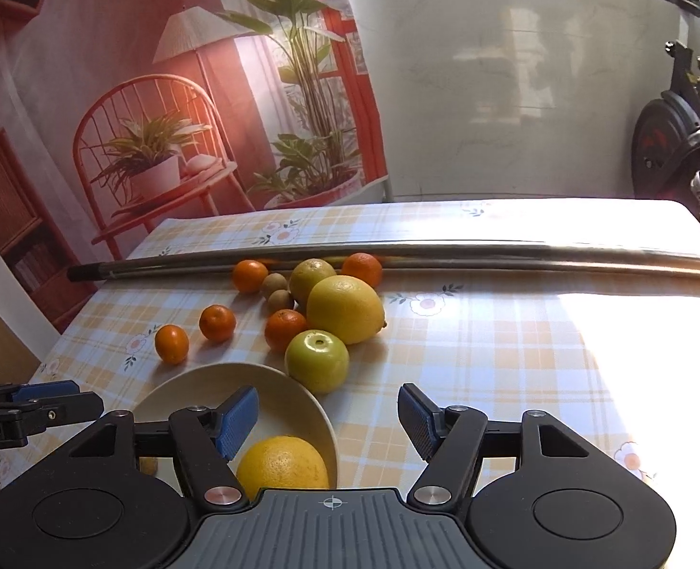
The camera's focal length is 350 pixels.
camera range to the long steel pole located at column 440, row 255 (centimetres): 32.7
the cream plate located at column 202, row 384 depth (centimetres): 26.7
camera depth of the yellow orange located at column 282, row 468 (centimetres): 17.0
